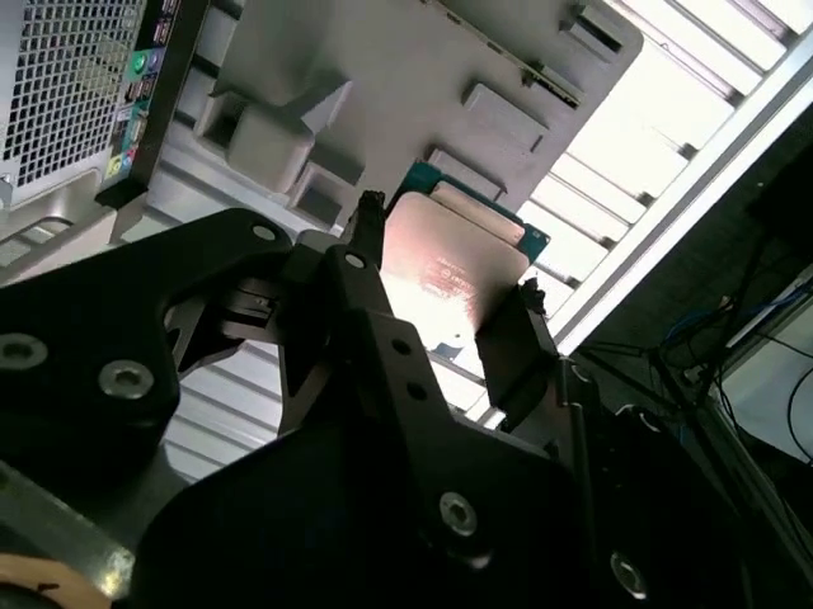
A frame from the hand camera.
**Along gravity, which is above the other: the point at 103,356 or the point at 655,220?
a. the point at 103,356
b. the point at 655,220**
a.

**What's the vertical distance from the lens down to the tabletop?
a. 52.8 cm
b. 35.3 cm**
b.

